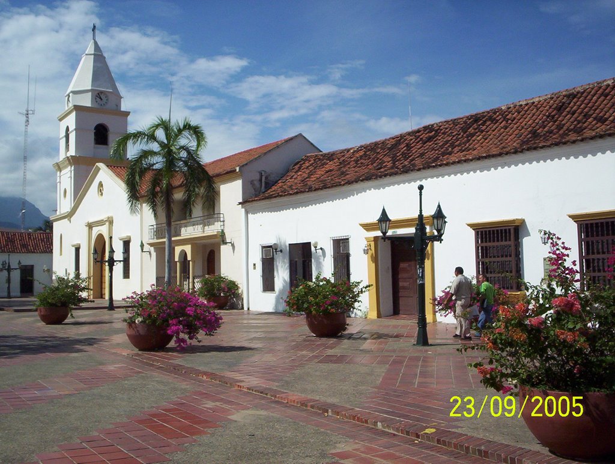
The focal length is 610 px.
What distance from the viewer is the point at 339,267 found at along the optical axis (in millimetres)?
19078

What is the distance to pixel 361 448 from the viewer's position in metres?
5.39

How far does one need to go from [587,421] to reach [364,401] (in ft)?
9.66

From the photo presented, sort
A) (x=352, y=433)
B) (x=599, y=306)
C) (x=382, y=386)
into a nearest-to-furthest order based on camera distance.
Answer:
(x=599, y=306) < (x=352, y=433) < (x=382, y=386)

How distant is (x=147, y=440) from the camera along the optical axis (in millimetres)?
5625

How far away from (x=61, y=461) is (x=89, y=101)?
36998mm

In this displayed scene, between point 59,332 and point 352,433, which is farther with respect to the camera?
point 59,332

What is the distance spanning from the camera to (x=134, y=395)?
763 centimetres

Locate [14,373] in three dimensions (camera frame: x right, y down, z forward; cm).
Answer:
(-449, 217, 927)

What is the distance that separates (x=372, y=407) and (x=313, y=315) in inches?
248

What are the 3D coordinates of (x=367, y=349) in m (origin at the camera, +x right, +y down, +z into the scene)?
(1.12, 2.21, 11.38)

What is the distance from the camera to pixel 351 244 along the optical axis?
18.6 m

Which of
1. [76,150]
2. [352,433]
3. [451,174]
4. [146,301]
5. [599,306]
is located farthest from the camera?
[76,150]

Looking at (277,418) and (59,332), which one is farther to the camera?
(59,332)

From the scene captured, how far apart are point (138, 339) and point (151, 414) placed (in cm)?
513

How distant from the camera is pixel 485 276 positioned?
13984mm

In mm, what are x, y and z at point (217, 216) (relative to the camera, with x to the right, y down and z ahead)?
(-3774, -652, 25266)

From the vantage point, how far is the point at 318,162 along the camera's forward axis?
2366 centimetres

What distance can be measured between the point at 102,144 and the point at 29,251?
54.5 feet

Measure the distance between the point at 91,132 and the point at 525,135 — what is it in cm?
3110

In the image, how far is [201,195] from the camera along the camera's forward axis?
80.2ft

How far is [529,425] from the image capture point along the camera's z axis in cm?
488

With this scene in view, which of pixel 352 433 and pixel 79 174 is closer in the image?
pixel 352 433
